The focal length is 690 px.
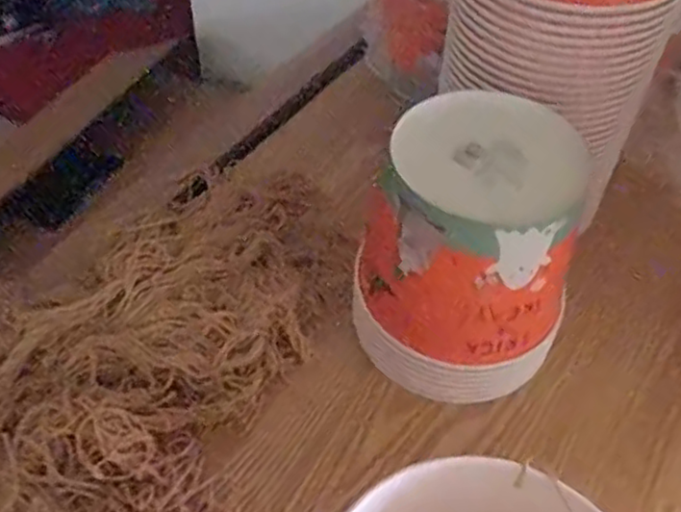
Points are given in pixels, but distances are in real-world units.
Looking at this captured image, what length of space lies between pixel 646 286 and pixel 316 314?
27.6cm

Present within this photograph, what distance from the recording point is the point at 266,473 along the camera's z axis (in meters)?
0.48

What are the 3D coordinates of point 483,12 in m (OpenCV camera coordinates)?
(0.102, -0.174, 0.495)

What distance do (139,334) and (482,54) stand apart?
1.074ft

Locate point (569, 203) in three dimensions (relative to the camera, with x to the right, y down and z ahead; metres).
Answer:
(0.138, -0.031, 0.414)

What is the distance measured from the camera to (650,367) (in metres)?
0.54

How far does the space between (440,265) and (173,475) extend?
0.741ft

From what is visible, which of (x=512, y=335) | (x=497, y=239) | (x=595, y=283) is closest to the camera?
(x=497, y=239)

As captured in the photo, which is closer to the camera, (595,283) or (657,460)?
(657,460)

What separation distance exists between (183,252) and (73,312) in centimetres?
9.4

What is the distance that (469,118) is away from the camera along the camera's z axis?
0.45 m

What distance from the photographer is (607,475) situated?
0.49 m

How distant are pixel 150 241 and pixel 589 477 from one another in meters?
0.37

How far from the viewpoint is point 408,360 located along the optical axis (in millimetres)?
518

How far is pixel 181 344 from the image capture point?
500mm

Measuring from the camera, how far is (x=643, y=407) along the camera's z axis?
0.52 m

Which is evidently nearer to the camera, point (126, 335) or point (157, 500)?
point (157, 500)

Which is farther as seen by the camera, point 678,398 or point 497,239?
point 678,398

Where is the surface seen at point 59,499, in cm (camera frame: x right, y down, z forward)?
(-18.7, 16.2, 45.7)

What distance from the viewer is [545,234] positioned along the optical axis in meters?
0.41

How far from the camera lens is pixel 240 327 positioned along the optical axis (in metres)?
0.51

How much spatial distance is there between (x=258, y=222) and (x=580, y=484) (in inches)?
12.86

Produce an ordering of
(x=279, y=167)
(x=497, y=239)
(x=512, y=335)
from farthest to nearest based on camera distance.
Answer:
(x=279, y=167) → (x=512, y=335) → (x=497, y=239)
